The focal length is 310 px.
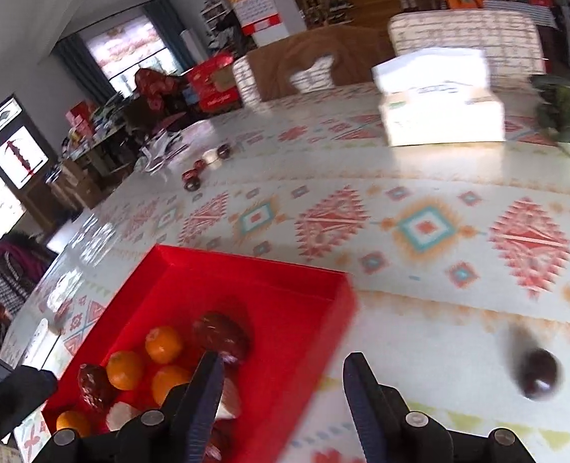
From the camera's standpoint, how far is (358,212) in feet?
0.936

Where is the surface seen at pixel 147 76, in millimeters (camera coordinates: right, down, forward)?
(-1554, -1861, 3009)

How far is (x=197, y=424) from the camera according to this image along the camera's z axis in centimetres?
7.4

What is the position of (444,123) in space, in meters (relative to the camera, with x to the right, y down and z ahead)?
(0.175, -0.126, 0.297)

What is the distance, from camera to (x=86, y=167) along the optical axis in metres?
3.820

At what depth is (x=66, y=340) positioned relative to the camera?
339 millimetres

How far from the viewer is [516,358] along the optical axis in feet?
0.439

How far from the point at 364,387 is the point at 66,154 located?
17.203ft

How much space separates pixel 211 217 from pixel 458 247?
29.1 centimetres

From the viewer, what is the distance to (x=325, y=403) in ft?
0.542

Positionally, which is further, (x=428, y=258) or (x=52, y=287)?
(x=52, y=287)

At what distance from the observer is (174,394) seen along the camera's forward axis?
0.083 m

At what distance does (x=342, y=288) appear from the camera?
0.609 ft

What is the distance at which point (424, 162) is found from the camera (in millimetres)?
307

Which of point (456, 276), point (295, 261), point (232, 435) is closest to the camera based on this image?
point (232, 435)

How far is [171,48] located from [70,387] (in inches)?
275.46

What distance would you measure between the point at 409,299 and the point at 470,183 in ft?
0.476

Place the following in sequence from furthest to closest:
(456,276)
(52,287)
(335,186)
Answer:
(52,287) > (335,186) > (456,276)

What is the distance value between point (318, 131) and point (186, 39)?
22.328 ft

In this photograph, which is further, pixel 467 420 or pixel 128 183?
pixel 128 183

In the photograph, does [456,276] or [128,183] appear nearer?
[456,276]

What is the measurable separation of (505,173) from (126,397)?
419 mm

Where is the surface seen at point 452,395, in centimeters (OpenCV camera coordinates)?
(9.6, 8.9, 13.8)
